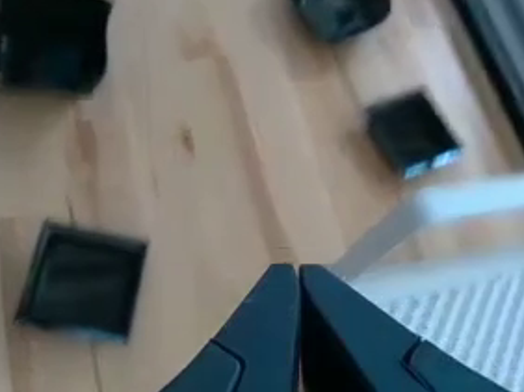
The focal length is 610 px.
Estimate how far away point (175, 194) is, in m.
0.396
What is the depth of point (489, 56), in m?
0.522
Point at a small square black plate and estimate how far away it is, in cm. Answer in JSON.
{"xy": [90, 262], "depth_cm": 35.3}
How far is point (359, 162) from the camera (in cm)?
44.7
